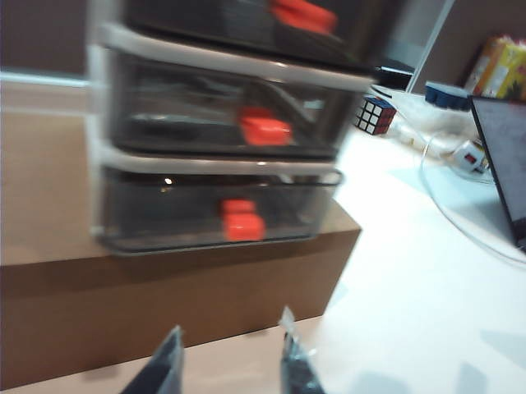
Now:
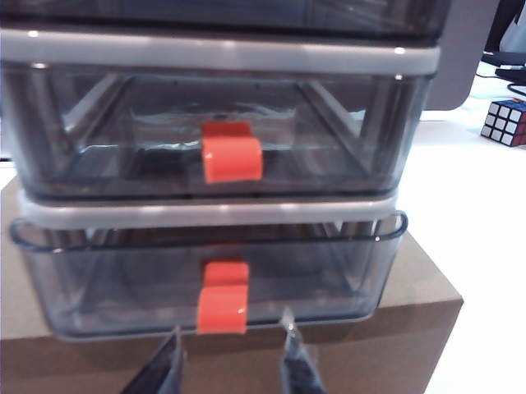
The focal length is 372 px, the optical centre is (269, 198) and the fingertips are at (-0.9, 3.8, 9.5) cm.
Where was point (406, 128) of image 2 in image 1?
[346, 121]
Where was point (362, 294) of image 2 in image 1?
[311, 222]
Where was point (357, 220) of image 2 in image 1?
[315, 174]
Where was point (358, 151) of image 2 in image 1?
[314, 132]
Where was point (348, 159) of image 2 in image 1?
[307, 136]
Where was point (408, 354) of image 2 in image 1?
[328, 265]
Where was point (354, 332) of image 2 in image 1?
[300, 250]
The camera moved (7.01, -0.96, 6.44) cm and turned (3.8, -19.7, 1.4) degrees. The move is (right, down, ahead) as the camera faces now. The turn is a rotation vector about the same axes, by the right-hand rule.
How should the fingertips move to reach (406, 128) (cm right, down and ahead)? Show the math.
Same point in image 1: (346, 121)
Lens distortion: small
Corrected for the turn = (346, 121) rotated by (-3.8, 19.7, -1.4) degrees = (492, 134)
Shift in x = 492 - 406 = 86 px
Pixels from centre = 492 - 269 = 223 px
Depth = (focal length * move right - pixels from centre * move ahead) / shift = (372 * 7.01 - 223 * 6.44) / 86 = (2607.72 - 1436.12) / 86 = 1171.6 / 86 = 13.6 cm
Right of the camera = (x - centre x) * depth / focal length = (406 - 269) * 13.6 / 372 = 5.0 cm
Down from the camera = (y - centre y) * depth / focal length = (128 - 198) * 13.6 / 372 = -2.6 cm
Offset = (right, down, depth) - fingertips = (5.0, -2.6, 13.6) - (-0.9, 3.8, 9.5) = (5.9, -6.4, 4.1) cm
Between the fingers? no
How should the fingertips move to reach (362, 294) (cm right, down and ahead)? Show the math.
Same point in image 1: (311, 222)
Lens distortion: small
Corrected for the turn = (311, 222) rotated by (-3.8, 19.7, -1.4) degrees = (453, 248)
Shift in x = 453 - 362 = 91 px
Pixels from centre = 453 - 269 = 184 px
Depth = (focal length * move right - pixels from centre * move ahead) / shift = (372 * 7.01 - 184 * 6.44) / 91 = (2607.72 - 1184.96) / 91 = 1422.76 / 91 = 15.6 cm
Right of the camera = (x - centre x) * depth / focal length = (362 - 269) * 15.6 / 372 = 3.9 cm
Down from the camera = (y - centre y) * depth / focal length = (294 - 198) * 15.6 / 372 = 4.0 cm
Offset = (right, down, depth) - fingertips = (3.9, 4.0, 15.6) - (-0.9, 3.8, 9.5) = (4.8, 0.2, 6.1) cm
Between the fingers? no
